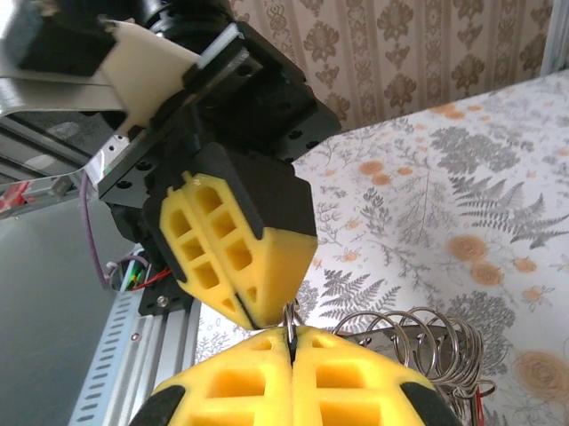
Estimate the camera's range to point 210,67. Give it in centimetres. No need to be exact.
~13 cm.
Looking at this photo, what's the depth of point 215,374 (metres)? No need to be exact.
~0.07 m.
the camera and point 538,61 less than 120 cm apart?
Yep.
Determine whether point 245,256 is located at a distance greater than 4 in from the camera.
Yep.
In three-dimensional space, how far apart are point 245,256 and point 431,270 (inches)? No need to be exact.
~12 in.
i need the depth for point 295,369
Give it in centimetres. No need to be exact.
~7 cm.
